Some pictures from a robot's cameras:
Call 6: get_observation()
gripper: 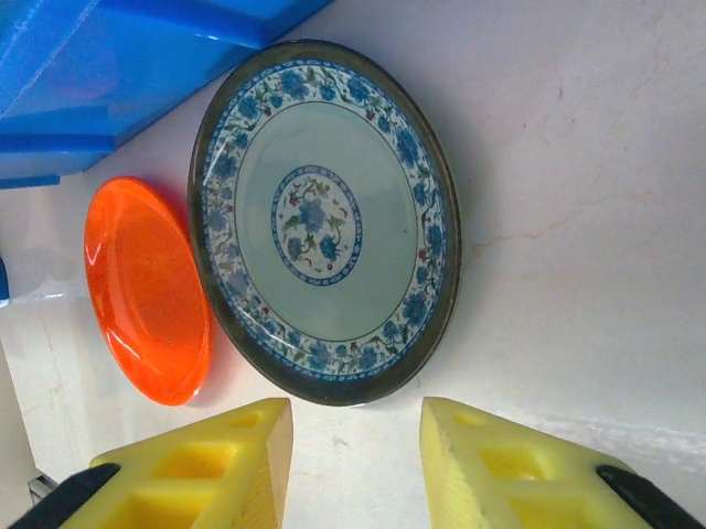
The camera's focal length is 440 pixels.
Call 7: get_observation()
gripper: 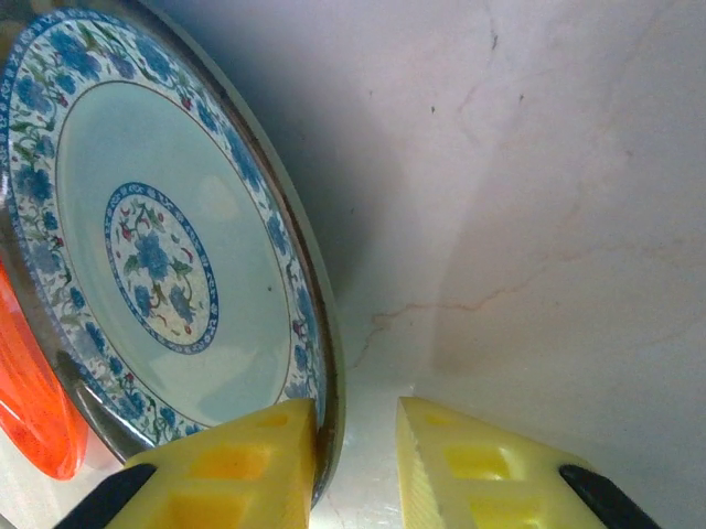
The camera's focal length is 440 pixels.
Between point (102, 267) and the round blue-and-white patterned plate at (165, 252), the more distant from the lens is point (102, 267).
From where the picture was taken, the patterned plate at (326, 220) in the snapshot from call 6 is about 188 millimeters away.
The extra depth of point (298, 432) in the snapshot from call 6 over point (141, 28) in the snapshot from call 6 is 89 millimeters.
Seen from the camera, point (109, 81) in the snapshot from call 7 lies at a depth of 107 millimeters.
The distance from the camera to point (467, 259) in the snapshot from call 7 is 76 millimeters.
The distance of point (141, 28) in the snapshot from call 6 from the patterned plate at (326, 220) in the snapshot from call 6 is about 96 millimeters.
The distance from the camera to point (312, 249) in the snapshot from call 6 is 196 millimeters.
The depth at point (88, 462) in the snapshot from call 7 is 244 millimeters.
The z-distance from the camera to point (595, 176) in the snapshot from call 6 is 126 millimeters.
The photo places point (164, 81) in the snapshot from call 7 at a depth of 94 millimeters.
